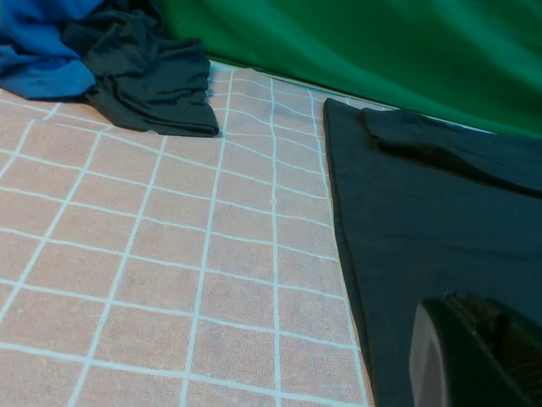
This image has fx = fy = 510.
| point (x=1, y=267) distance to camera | 11.1 inches |
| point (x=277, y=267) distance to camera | 13.6 inches |
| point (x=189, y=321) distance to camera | 11.3 inches |
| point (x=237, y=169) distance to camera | 17.0 inches |
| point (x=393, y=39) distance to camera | 24.1 inches |
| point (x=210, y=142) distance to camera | 17.8 inches |
